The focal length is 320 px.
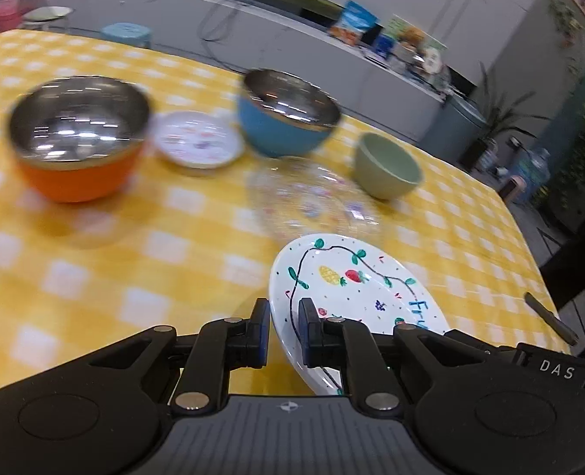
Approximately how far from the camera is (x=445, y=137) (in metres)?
1.484

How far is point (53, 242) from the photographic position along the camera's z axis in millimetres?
195

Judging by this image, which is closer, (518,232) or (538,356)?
(538,356)

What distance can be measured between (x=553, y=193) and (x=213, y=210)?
2.792 m

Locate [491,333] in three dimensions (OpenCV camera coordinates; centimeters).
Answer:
(24.4, 12.0, 33.2)

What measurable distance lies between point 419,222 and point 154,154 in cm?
33.0

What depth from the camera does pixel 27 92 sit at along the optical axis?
0.898ft

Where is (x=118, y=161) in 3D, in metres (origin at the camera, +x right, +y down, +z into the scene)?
(-0.119, -0.051, 0.195)

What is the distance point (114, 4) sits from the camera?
113.0cm

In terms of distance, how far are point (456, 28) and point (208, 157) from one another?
1.837 meters

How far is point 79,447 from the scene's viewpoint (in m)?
0.039

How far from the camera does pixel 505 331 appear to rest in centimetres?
34.4

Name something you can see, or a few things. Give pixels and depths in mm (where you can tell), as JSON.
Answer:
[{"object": "small white plate", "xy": [198, 140], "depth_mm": 329}, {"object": "orange steel-lined bowl", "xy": [78, 135], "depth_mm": 215}, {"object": "clear glass plate", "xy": [312, 200]}, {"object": "yellow checked tablecloth", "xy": [70, 278], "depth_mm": 187}, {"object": "green bowl", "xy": [386, 166]}, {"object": "blue steel-lined bowl", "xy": [286, 114]}]

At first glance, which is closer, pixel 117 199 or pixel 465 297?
pixel 117 199

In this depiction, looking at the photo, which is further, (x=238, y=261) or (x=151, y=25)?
(x=151, y=25)

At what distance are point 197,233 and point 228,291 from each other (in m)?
0.056

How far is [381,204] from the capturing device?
1.292ft

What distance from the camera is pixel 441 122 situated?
1489 millimetres
